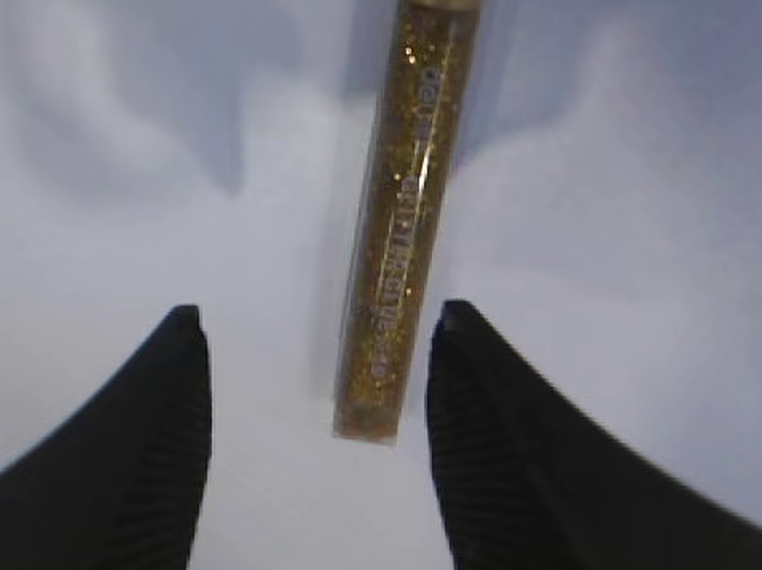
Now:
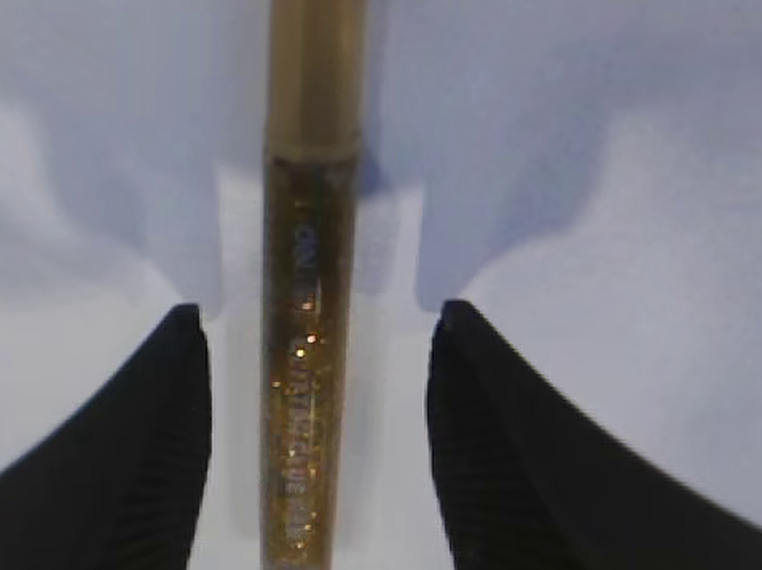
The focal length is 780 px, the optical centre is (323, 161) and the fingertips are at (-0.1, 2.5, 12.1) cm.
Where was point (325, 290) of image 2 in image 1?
[439, 132]
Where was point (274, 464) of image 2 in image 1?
[368, 301]
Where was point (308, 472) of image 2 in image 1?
[398, 309]
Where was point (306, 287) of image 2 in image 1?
[424, 127]
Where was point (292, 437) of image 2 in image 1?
[390, 274]
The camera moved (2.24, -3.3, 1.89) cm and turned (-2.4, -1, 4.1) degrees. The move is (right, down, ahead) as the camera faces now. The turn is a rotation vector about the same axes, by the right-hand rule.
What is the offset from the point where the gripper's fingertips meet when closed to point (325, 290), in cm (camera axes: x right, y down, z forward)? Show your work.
Same point in image 1: (439, 132)
Lens distortion: small
With the camera's turn undone = (439, 132) rotated by (2.4, 1, -4.1) degrees = (450, 90)
Disparity in y = 90 - 290 = -200 px
Pixels from centre = 90 - 161 = -71 px
Depth = (focal length · move down - pixels from centre · move ahead) / disparity = (780 · (-3.3) - (-71) · 1.89) / (-200) = (-2574 - (-134.19)) / (-200) = -2439.81 / (-200) = 12.2 cm
Right of the camera = (x - centre x) · depth / focal length = (325 - 323) · 12.2 / 780 = 0.0 cm
Down from the camera = (y - centre y) · depth / focal length = (290 - 161) · 12.2 / 780 = 2.0 cm
From the fingertips = (right, down, depth) - fingertips = (0.0, 2.0, 12.2) - (-0.1, 2.5, 12.1) = (0.1, -0.5, 0.1) cm
Between the fingers? yes
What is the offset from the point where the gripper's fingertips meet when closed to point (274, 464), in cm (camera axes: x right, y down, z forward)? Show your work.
Same point in image 1: (368, 301)
Lens distortion: small
With the camera's turn undone = (368, 301) rotated by (2.4, 1, -4.1) degrees = (390, 264)
Disparity in y = 264 - 464 = -200 px
Pixels from centre = 264 - 161 = 103 px
Depth = (focal length · move down - pixels from centre · move ahead) / disparity = (780 · (-3.3) - 103 · 1.89) / (-200) = (-2574 - 194.67) / (-200) = -2768.67 / (-200) = 13.8 cm
Right of the camera = (x - centre x) · depth / focal length = (274 - 323) · 13.8 / 780 = -0.9 cm
Down from the camera = (y - centre y) · depth / focal length = (464 - 161) · 13.8 / 780 = 5.4 cm
From the fingertips = (right, down, depth) - fingertips = (-0.9, 5.4, 13.8) - (-0.1, 2.5, 12.1) = (-0.8, 2.9, 1.7) cm
Between the fingers? no
